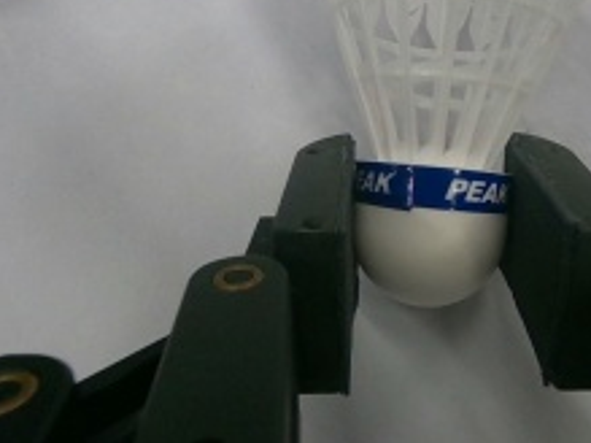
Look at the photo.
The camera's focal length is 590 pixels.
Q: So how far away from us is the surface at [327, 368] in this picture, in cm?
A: 7.8 cm
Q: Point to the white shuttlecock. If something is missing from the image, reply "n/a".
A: [452, 49]
